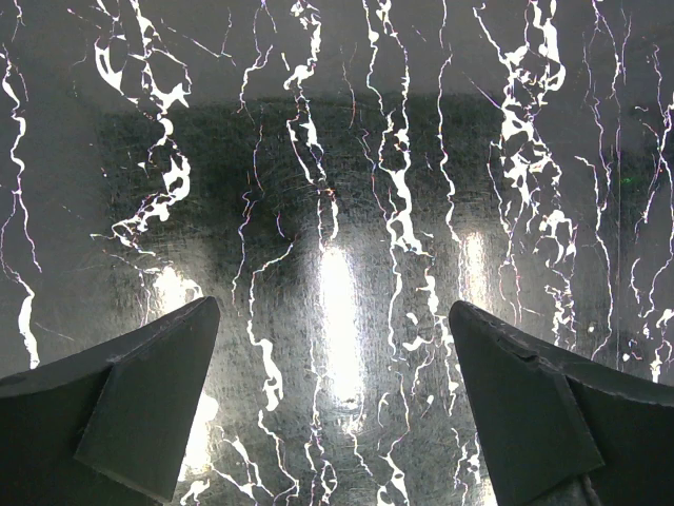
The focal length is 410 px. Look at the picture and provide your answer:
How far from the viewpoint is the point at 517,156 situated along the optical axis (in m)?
0.314

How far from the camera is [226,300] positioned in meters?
0.275

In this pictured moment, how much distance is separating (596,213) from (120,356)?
1.196ft

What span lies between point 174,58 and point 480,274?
0.260 m

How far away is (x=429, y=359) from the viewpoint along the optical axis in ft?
1.035

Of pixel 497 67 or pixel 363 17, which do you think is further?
pixel 497 67

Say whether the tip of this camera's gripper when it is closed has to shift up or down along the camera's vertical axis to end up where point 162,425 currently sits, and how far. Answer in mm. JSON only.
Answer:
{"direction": "down", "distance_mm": 24}

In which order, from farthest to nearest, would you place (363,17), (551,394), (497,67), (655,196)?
(655,196), (497,67), (363,17), (551,394)

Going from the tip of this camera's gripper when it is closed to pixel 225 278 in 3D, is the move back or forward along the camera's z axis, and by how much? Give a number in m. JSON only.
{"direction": "forward", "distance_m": 0.124}

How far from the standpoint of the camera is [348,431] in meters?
0.306

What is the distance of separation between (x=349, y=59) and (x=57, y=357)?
0.884 feet

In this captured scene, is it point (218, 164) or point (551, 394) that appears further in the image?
point (218, 164)

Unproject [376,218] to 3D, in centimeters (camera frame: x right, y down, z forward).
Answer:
(2.7, -2.7, 29.3)

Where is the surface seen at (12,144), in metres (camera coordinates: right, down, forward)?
(-0.190, -0.065, 0.236)

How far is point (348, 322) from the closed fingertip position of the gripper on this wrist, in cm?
15.0

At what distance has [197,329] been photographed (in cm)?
13.0

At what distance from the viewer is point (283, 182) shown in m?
0.275

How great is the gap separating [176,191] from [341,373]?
17.0 centimetres

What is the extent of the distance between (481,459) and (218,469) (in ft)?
0.689

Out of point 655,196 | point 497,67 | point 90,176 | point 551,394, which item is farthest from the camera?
point 655,196

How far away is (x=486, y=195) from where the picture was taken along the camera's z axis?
311mm

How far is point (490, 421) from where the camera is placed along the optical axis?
0.368ft

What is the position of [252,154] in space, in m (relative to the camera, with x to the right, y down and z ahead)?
(-0.057, -0.067, 0.268)

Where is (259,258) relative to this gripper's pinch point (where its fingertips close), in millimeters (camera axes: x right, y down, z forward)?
(-51, -18, 128)

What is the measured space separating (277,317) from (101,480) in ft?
0.674

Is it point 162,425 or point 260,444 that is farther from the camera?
point 260,444

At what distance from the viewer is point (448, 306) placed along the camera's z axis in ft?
1.031
